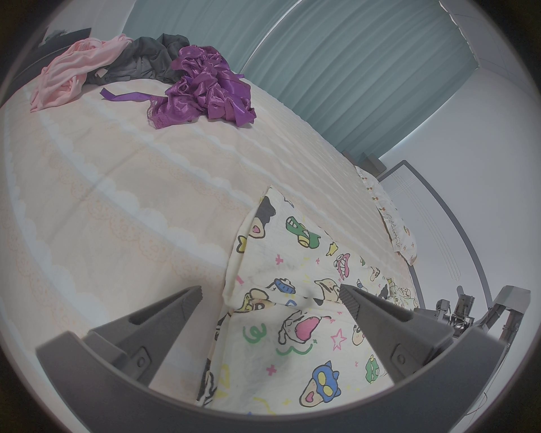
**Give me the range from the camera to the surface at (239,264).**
The depth is 119mm.

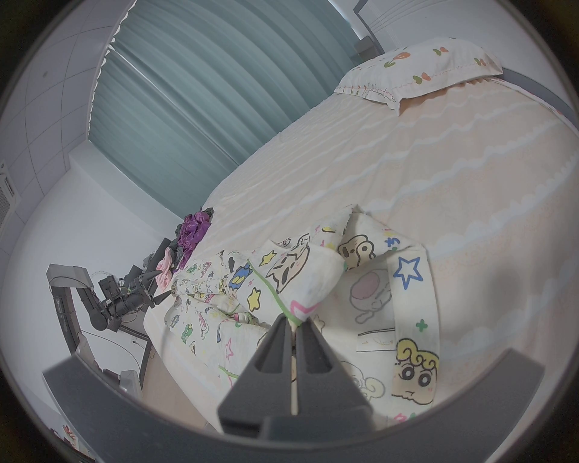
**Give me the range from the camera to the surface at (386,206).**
The depth is 158mm.

